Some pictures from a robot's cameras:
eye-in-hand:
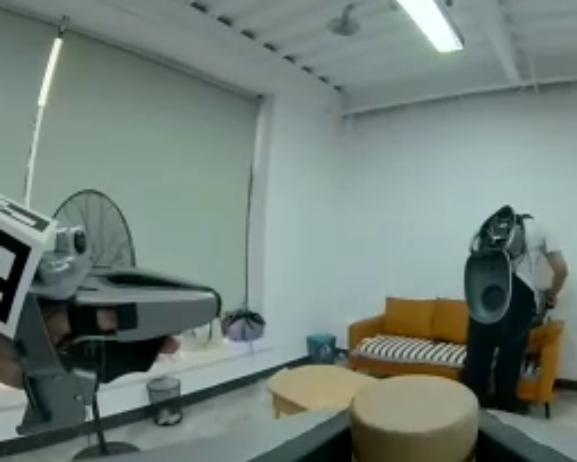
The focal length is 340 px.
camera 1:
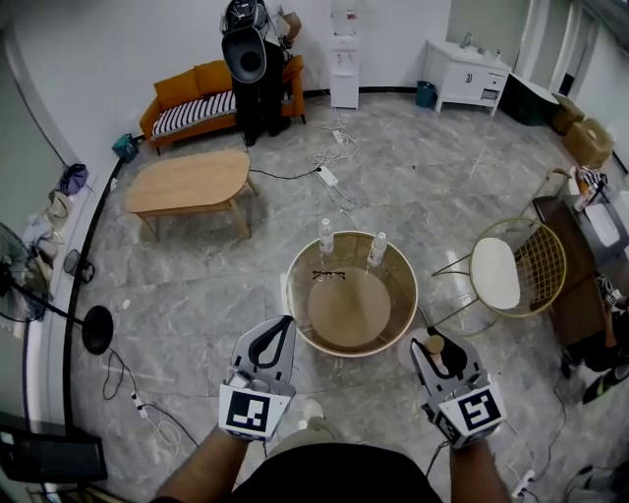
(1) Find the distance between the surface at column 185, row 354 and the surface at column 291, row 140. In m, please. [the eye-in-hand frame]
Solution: 2.07 m or so.
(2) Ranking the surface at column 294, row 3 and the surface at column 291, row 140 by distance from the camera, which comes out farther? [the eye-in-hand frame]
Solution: The surface at column 291, row 140 is deeper.
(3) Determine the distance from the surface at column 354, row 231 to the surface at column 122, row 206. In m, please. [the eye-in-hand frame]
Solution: The distance is about 2.20 m.
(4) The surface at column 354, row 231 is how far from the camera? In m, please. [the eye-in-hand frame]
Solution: Approximately 3.65 m.
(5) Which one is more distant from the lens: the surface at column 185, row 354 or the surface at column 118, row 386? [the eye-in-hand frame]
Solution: The surface at column 185, row 354 is the more distant one.
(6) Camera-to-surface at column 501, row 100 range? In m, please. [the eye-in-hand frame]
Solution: It's about 2.61 m away.
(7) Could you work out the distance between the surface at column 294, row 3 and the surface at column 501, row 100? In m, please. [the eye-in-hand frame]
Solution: Roughly 1.97 m in a straight line.
